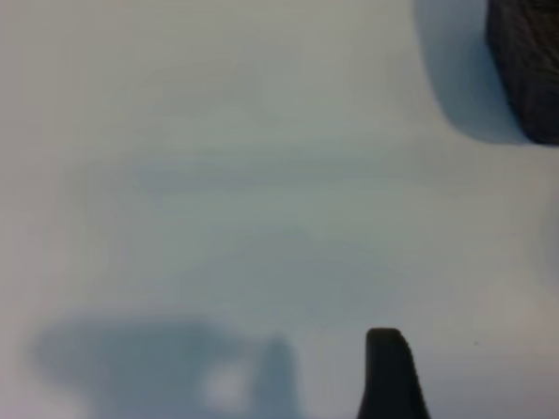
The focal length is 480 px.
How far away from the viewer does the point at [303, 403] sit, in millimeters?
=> 263 millimeters
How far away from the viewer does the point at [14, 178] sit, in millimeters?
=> 334 millimeters
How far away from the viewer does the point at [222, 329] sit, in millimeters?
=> 282 millimeters
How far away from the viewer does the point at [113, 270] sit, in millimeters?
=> 301 millimeters
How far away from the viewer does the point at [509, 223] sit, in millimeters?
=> 312 millimeters
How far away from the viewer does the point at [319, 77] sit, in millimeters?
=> 374 millimeters
